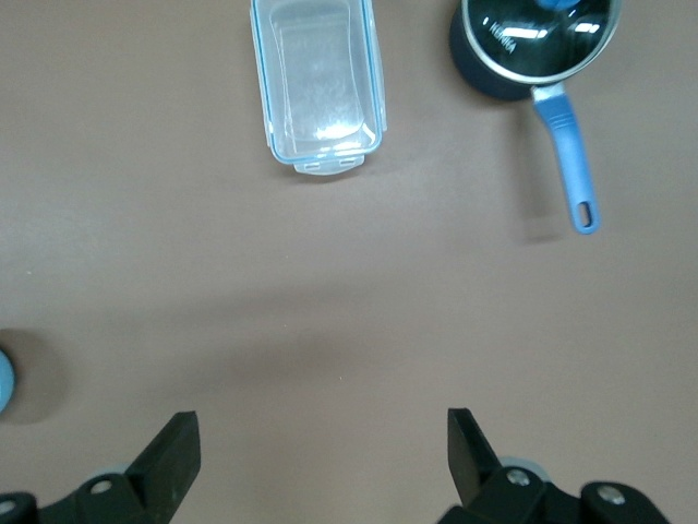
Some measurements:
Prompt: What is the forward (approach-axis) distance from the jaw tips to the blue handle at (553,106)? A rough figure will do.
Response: roughly 32 centimetres

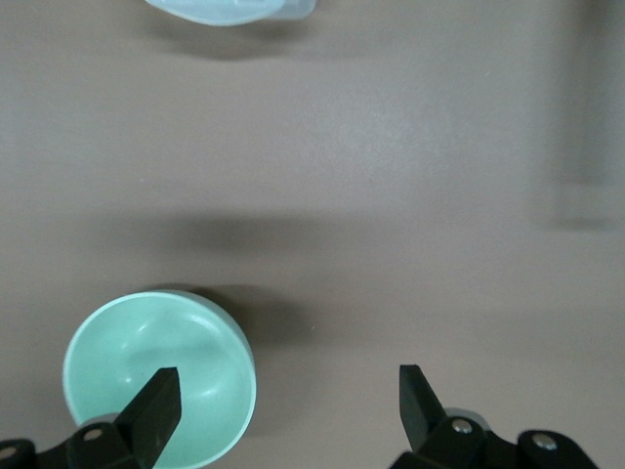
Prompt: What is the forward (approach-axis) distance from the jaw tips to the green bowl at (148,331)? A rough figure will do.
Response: roughly 14 centimetres

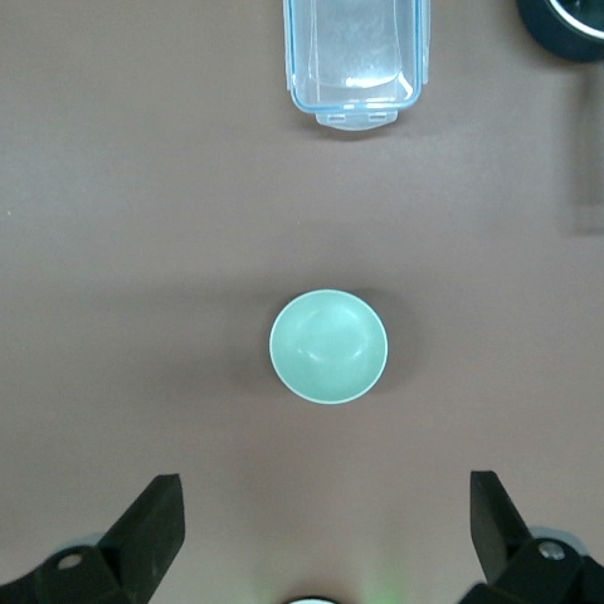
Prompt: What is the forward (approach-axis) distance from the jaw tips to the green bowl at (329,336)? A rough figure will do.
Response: roughly 43 centimetres

